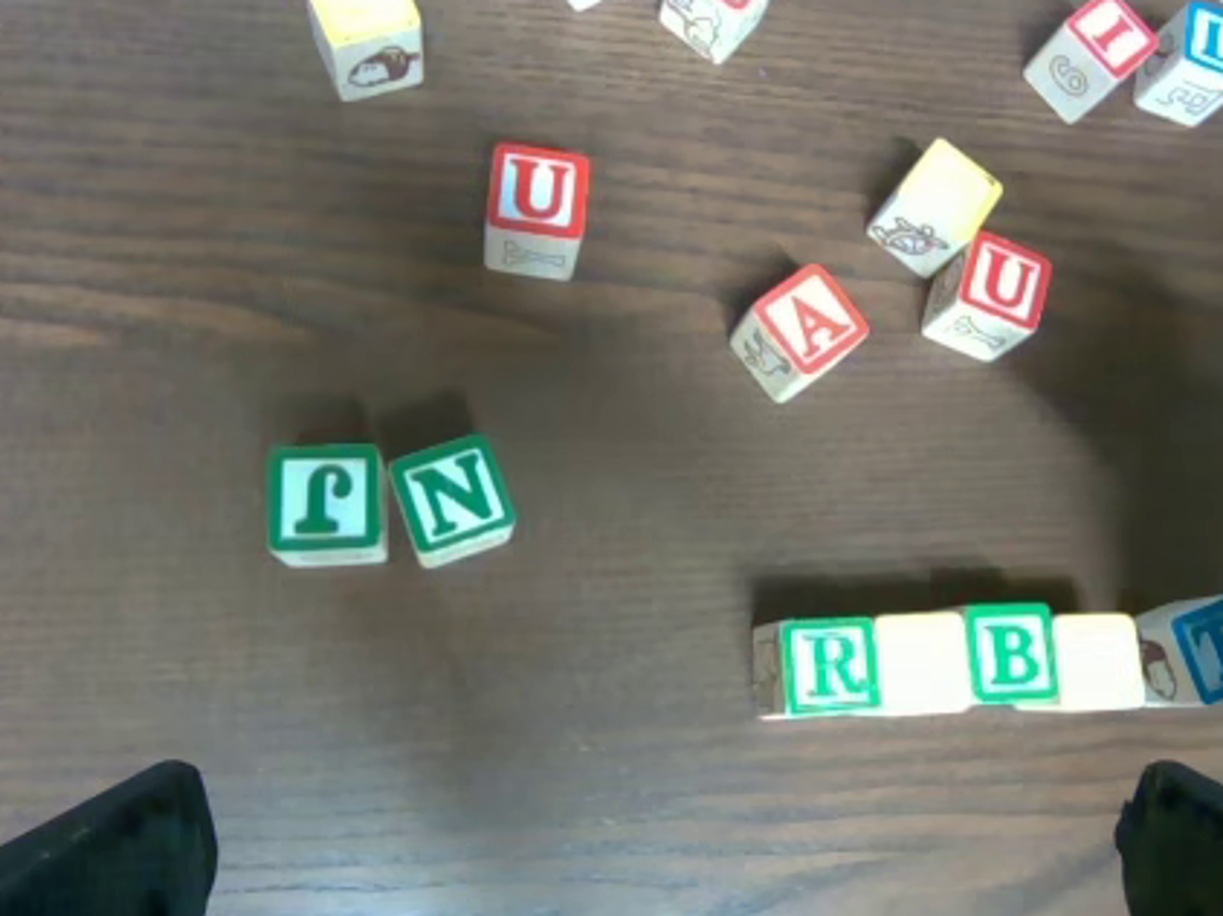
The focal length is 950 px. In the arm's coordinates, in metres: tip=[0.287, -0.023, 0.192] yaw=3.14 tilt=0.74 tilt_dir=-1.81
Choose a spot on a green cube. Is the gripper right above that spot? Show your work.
Green cube: pixel (326, 502)
Spot straight below the gripper: (518, 762)
Gap right in the image ≈ -0.058 m
Gap up in the image ≈ 0.070 m
Image right, in the arm's axes = (cos(yaw), sin(yaw)) = (cos(3.14), sin(3.14)) = (-1.000, 0.002)
Image up, in the arm's axes = (-sin(yaw), cos(yaw)) = (-0.002, -1.000)
Move = gap right × image right + gap up × image up = -0.058 × (-1.000, 0.002) + 0.070 × (-0.002, -1.000) = (0.058, -0.070) m
New position = tip + move = (0.287, -0.023) + (0.058, -0.070) = (0.345, -0.093) m
Distance to move = √(0.058² + (-0.070)²) = 0.091 m
Lined up (within 0.02 m)? 0.091 ≥ 0.02, so no
